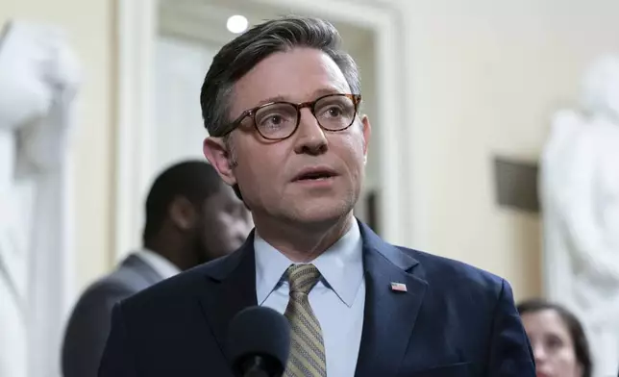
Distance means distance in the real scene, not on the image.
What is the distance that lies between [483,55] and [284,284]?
7554mm

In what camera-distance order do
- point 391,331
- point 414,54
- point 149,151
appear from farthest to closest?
1. point 414,54
2. point 149,151
3. point 391,331

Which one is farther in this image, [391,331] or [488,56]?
[488,56]

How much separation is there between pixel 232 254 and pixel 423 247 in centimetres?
639

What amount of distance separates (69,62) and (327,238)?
4186mm

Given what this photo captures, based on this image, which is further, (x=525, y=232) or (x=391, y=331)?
(x=525, y=232)

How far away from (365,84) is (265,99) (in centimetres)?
683

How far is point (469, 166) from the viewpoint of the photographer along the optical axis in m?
10.1

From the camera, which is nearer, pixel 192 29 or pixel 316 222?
pixel 316 222

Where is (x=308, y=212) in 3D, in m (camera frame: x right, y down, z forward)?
(0.00, 0.03, 2.92)

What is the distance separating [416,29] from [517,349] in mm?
7233

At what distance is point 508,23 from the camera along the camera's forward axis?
10.8 m

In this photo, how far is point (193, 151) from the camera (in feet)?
29.6

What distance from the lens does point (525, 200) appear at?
1035cm

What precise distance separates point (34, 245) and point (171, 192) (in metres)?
1.45

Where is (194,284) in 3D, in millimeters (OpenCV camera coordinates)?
(-171, 142, 3097)

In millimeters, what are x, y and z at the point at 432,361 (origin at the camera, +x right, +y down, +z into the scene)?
(166, 233, 2813)

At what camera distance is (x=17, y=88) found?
6992 millimetres

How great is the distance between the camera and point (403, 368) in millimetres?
2789

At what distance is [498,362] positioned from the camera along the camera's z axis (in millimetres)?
2825

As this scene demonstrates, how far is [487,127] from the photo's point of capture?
10298 mm

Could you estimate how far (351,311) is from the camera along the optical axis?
297 centimetres

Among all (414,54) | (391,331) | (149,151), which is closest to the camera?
(391,331)
